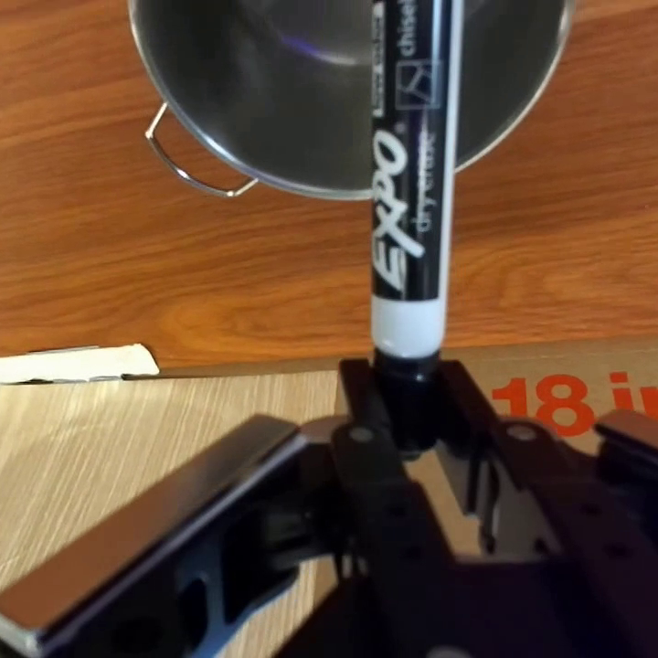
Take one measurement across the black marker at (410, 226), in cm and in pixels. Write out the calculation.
Actual span ~ 1.6 cm
Opposite edges: (372, 226), (450, 227)
Span in pixels = sqrt((450 - 372)**2 + (227 - 226)**2) = 78 px
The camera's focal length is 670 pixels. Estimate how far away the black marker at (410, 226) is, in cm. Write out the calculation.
Depth = focal length * actual span / span in pixels = 670 * 1.6 / 78 = 13.7 cm
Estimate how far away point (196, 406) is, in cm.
36.2
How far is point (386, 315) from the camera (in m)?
0.153
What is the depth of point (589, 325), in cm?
29.8
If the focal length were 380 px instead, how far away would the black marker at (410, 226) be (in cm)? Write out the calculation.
Depth = focal length * actual span / span in pixels = 380 * 1.6 / 78 = 7.8 cm
